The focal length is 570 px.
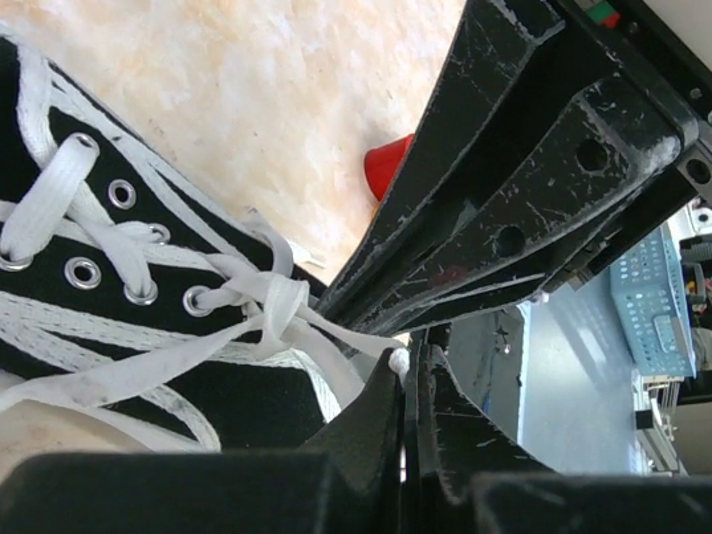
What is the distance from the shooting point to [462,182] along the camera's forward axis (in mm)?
150

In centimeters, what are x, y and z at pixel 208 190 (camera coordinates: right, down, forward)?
(-6.4, -3.4, 26.2)

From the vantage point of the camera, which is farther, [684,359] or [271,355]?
[684,359]

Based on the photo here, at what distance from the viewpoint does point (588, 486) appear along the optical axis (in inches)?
1.23

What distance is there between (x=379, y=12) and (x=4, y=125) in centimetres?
34.2

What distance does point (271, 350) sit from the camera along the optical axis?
165 mm

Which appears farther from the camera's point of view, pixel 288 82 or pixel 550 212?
pixel 288 82

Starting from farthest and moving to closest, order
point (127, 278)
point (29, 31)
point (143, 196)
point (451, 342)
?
point (451, 342), point (29, 31), point (143, 196), point (127, 278)

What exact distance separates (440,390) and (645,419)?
32.17 inches

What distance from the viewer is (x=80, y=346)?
0.472 feet

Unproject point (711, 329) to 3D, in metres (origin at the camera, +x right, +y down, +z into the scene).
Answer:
(2.665, 0.465, 4.021)

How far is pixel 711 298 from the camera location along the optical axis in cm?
402.2

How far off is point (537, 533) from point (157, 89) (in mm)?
256

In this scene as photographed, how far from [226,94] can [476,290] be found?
17.1 cm

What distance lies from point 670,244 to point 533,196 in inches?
36.91

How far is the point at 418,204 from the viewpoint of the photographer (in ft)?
0.509

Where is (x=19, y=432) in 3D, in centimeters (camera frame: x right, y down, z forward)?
(-10.0, 4.9, 17.8)

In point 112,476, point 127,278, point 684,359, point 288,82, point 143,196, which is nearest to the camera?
point 112,476

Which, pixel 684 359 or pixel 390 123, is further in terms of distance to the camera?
pixel 684 359

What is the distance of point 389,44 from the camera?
44.0 centimetres

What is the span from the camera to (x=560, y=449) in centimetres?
52.7

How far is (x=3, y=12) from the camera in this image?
20.7cm

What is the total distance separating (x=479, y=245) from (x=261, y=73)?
204 millimetres
